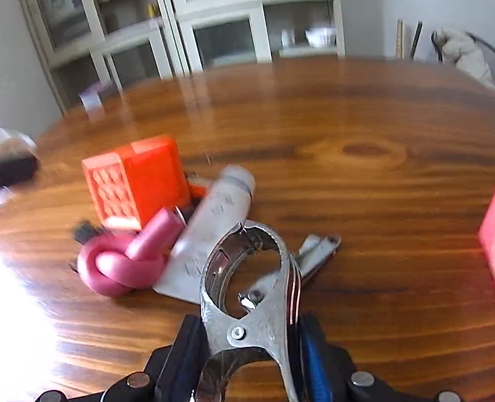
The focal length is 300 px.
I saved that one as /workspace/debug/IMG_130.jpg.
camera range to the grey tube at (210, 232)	18 cm
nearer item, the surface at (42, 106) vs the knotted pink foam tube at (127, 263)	the knotted pink foam tube at (127, 263)
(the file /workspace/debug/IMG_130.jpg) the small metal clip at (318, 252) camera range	17 cm
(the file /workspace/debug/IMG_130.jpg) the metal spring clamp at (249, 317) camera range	10 cm
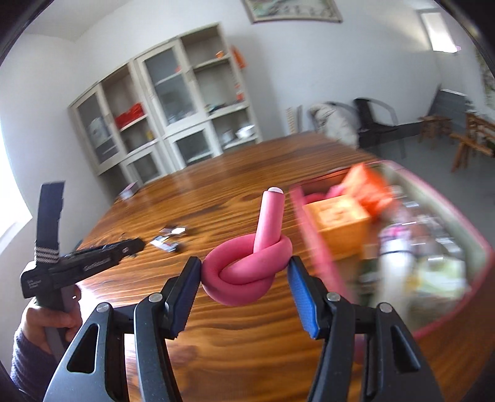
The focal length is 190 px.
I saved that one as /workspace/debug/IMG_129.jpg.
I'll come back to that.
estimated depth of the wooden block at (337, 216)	20 cm
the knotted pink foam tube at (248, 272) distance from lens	11 cm
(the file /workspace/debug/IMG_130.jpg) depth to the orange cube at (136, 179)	19 cm
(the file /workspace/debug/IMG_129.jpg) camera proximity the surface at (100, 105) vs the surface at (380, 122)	the surface at (100, 105)
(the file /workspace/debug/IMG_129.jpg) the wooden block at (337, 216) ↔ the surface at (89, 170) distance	209 cm
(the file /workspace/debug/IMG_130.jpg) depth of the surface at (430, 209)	19 cm
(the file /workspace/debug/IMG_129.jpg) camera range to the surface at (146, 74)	116 cm
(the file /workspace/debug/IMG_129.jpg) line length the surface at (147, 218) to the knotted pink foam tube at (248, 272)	47 cm
